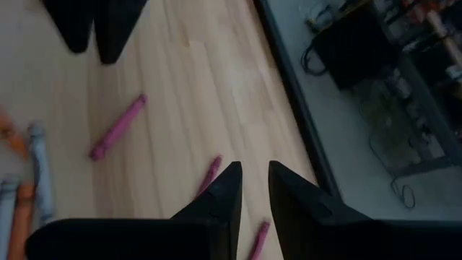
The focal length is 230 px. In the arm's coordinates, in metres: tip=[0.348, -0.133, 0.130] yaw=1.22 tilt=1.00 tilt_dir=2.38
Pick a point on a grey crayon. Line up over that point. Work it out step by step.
Grey crayon: at (42, 174)
Where the gripper would land: (165, 216)
Gap right in the picture ≈ -0.097 m
Gap up in the picture ≈ 0.018 m
Picture right, in the arm's axes = (cos(yaw), sin(yaw)) = (cos(1.22), sin(1.22)) = (0.344, 0.939)
Picture up, in the arm's axes = (-sin(yaw), cos(yaw)) = (-0.939, 0.344)
Move = gap right × picture right + gap up × picture up = -0.097 × (0.344, 0.939) + 0.018 × (-0.939, 0.344) = (-0.050, -0.085) m
Goal = tip + move = (0.348, -0.133) + (-0.050, -0.085) = (0.298, -0.218) m
Distance to move = √((-0.050)² + (-0.085)²) = 0.099 m
Lined up to begin with (within 0.02 m)? 0.099 ≥ 0.02, so no
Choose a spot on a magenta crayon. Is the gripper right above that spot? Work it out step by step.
Magenta crayon: at (111, 137)
Where the gripper would land: (165, 216)
Gap right in the picture ≈ -0.060 m
Gap up in the picture ≈ 0.059 m
Picture right, in the arm's axes = (cos(yaw), sin(yaw)) = (cos(1.22), sin(1.22)) = (0.344, 0.939)
Picture up, in the arm's axes = (-sin(yaw), cos(yaw)) = (-0.939, 0.344)
Move = gap right × picture right + gap up × picture up = -0.060 × (0.344, 0.939) + 0.059 × (-0.939, 0.344) = (-0.076, -0.036) m
Goal = tip + move = (0.348, -0.133) + (-0.076, -0.036) = (0.272, -0.169) m
Distance to move = √((-0.076)² + (-0.036)²) = 0.084 m
Lined up (within 0.02 m)? 0.084 ≥ 0.02, so no
